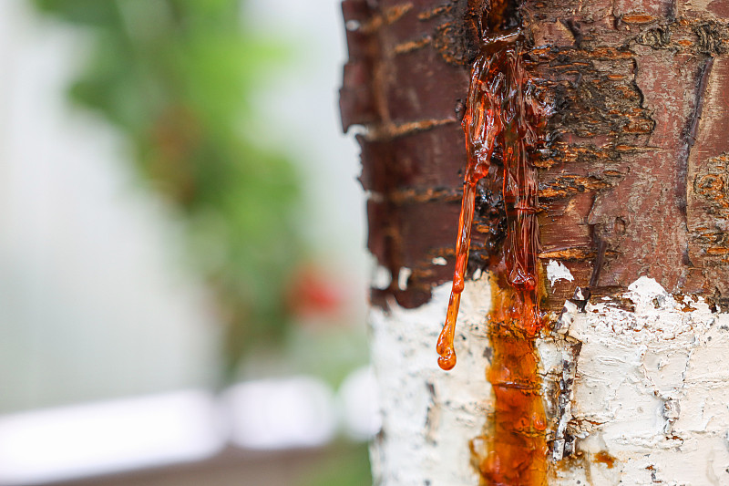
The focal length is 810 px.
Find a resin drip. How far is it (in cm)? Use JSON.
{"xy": [514, 293], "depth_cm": 21.9}
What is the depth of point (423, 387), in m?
0.245
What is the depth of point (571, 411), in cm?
21.6
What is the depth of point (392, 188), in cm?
25.4
